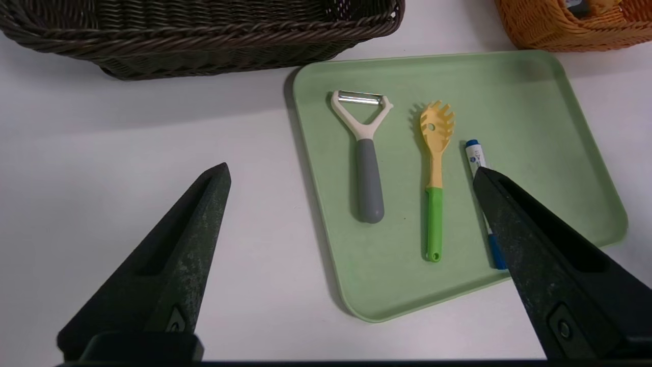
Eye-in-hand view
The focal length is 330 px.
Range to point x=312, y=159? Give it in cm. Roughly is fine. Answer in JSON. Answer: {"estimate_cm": 33}
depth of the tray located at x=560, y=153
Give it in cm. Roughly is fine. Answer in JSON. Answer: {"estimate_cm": 42}
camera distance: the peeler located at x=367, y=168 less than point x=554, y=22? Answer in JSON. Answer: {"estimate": true}
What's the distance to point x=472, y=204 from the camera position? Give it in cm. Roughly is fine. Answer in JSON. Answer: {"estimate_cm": 36}
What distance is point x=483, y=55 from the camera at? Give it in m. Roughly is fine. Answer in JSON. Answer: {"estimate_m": 0.42}
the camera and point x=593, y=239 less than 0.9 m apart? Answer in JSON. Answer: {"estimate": true}
